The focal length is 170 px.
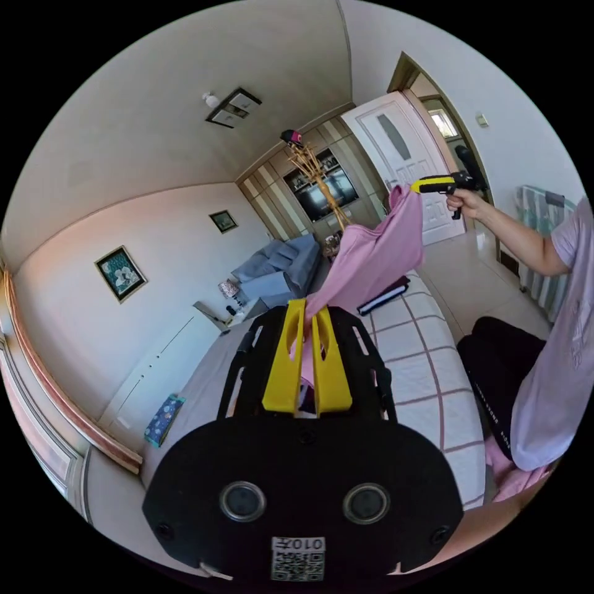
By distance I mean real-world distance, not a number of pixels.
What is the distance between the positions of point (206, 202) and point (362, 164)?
3.22 metres

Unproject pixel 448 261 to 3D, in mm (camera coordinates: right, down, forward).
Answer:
(1801, -513, 1601)

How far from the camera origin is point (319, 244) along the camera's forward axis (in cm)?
388.6

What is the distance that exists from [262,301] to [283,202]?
8.406ft

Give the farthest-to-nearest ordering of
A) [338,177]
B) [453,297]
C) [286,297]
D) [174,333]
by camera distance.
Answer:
1. [338,177]
2. [286,297]
3. [174,333]
4. [453,297]

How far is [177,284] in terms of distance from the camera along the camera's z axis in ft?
6.55

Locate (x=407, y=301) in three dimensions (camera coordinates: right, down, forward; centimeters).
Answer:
(56.2, -1.6, 80.7)

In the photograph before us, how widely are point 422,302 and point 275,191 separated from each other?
3.98m

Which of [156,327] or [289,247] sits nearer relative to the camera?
[156,327]

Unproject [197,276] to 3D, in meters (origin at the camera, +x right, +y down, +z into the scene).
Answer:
(-1.482, -0.403, 2.269)

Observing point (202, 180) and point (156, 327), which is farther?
point (202, 180)

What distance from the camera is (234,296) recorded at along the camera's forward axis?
2574 millimetres

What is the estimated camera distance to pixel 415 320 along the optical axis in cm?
68.8

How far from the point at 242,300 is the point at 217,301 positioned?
0.40m

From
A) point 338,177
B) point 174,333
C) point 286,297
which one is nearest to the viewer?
point 174,333

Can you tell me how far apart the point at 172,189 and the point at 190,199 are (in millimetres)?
409

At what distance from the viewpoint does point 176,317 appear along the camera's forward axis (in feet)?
6.11

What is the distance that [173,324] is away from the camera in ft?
5.93

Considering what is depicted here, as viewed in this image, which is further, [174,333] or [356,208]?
[356,208]

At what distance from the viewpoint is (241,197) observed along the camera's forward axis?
3559 millimetres

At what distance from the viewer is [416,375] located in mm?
503

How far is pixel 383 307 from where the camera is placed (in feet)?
2.87

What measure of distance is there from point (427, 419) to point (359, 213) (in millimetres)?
3946
